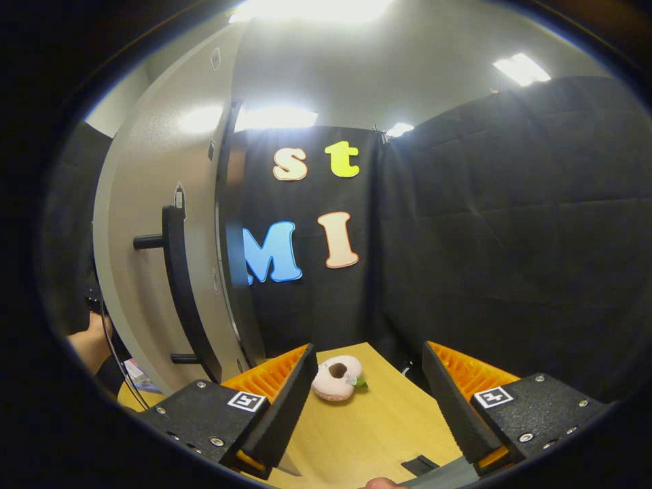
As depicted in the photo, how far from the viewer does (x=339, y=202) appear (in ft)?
3.535

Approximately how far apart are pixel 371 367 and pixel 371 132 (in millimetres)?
1459

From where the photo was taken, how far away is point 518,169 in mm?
442

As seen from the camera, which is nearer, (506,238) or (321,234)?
(506,238)

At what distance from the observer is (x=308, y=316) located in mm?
926

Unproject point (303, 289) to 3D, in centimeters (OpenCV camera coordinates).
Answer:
(-10.2, 22.5, 94.4)

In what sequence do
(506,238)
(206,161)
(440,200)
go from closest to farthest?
(206,161), (506,238), (440,200)

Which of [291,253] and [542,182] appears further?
[291,253]

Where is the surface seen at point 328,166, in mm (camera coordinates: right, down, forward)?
(-1, -478, 1116)

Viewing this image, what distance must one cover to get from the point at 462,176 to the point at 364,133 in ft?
2.604

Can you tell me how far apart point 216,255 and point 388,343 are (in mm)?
1006

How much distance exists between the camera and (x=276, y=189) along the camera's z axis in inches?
40.62

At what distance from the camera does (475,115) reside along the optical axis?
1.798ft

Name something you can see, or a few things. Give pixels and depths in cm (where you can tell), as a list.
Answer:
- wooden table [373, 435]
- pink plush toy [337, 377]: 52.2 cm

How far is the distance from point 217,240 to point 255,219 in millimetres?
597

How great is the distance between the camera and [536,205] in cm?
40.2

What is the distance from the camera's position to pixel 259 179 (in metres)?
1.024

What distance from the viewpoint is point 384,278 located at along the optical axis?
104.5 centimetres
